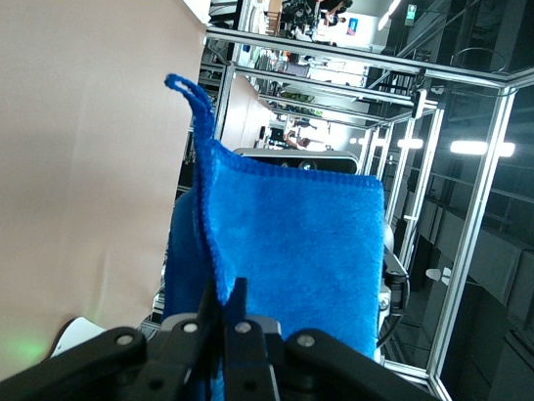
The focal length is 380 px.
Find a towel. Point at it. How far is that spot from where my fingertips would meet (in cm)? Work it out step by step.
Where the fingertips would meet: pixel (225, 313), depth ≈ 16.4 cm
Towel: pixel (296, 245), depth ≈ 17.8 cm
Forward = object depth - fingertip depth = 17.8 - 16.4 = 1.4 cm
Right of the fingertips ≈ 3.3 cm
Down from the fingertips ≈ -2.7 cm
Distance = sqrt(forward^2 + right^2 + down^2) = sqrt(1.4^2 + 3.3^2 + (-2.7)^2) = 4.5 cm
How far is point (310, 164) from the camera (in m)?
0.299
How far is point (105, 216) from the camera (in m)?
0.975
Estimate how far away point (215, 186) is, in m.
0.172
